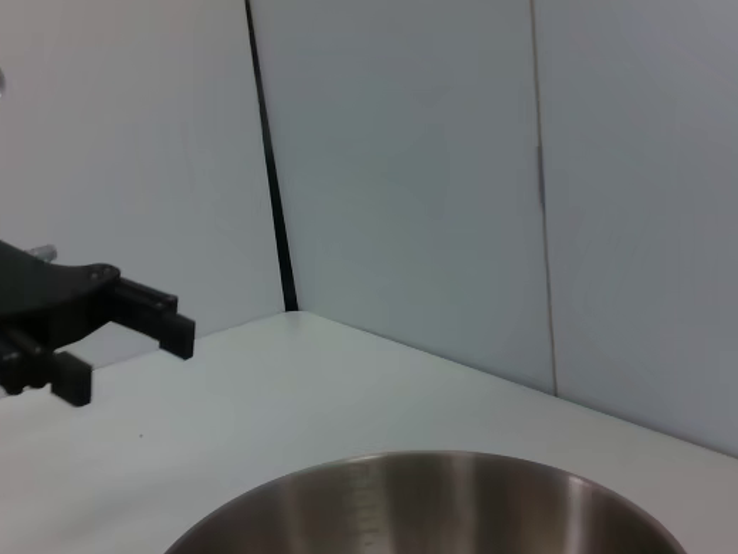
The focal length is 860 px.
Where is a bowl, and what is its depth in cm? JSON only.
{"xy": [425, 540], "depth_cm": 43.5}
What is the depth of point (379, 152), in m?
0.821
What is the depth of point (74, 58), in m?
0.853
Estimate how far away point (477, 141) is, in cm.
70.5
